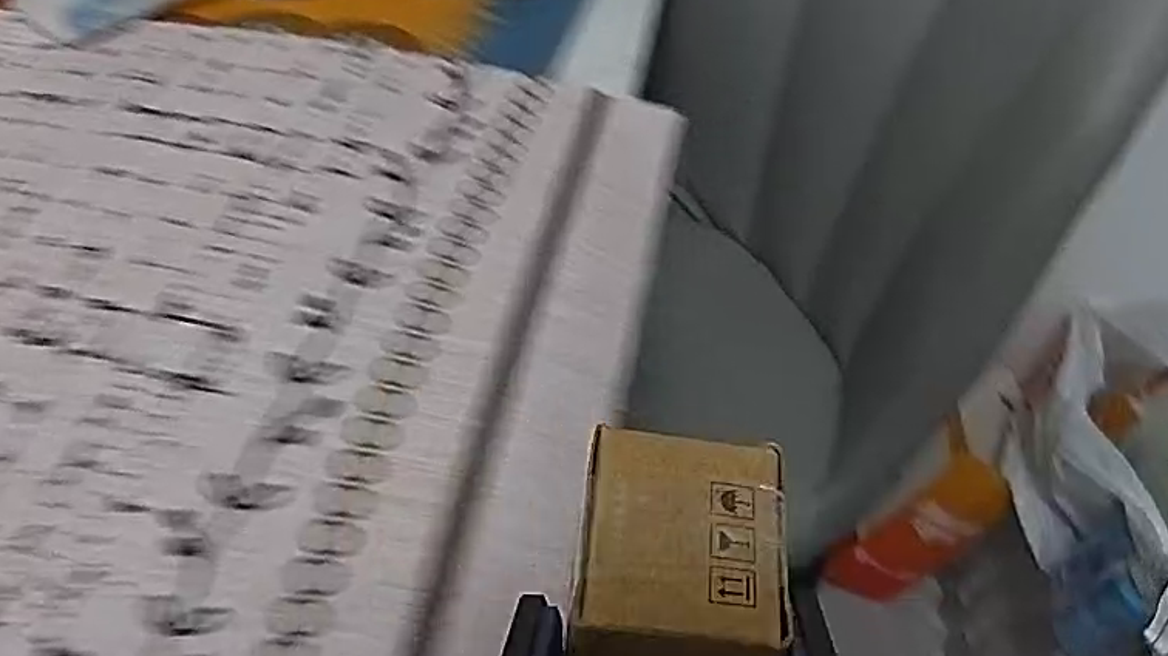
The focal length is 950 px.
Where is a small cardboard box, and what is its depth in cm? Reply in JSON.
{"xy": [682, 602], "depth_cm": 11.1}
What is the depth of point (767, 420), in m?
0.702
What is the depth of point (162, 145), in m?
0.321
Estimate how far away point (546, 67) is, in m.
0.413
